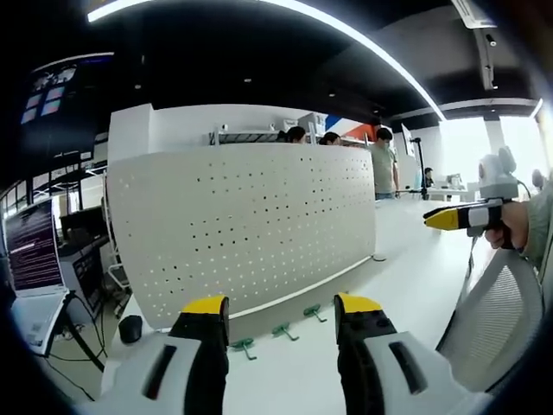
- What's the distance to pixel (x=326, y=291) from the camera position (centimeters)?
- Around 42.7 cm.
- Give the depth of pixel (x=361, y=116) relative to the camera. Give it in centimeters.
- The camera is 391.1 cm from pixel (x=361, y=116).
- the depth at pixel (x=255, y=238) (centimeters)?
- Depth: 37.1 cm.
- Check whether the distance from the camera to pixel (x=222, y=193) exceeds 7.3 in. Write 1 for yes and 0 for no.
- 1
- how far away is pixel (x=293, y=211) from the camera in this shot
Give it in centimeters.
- 40.8 cm from the camera.
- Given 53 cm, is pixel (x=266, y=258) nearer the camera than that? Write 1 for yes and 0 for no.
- 1
